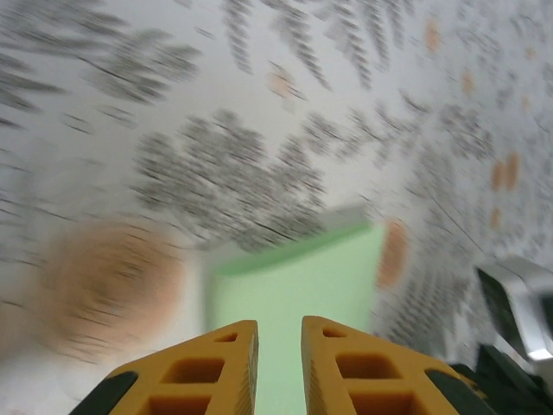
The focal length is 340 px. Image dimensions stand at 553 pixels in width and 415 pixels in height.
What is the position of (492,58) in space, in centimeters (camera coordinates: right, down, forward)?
(17.3, -11.7, 26.4)

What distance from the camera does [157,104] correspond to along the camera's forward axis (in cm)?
10.2

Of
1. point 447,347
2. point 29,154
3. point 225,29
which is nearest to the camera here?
point 29,154

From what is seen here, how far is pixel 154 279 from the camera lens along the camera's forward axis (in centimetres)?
10.7

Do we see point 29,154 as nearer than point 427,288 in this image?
Yes

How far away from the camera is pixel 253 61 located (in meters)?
0.12

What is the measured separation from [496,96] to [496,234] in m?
0.12

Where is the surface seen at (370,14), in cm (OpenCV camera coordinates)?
(4.7, -9.2, 16.1)

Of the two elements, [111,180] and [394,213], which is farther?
[394,213]

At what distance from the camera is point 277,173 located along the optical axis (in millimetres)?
135

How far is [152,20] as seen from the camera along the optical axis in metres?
0.10

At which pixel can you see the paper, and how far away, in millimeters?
(294, 281), 147 millimeters

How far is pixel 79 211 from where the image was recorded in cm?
9.1

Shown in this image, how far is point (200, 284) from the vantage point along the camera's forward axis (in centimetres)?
11.8

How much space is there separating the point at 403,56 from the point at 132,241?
166 millimetres

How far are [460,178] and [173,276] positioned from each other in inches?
8.76

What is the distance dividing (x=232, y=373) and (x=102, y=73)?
0.08 m

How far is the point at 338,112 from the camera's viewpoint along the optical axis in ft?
0.50
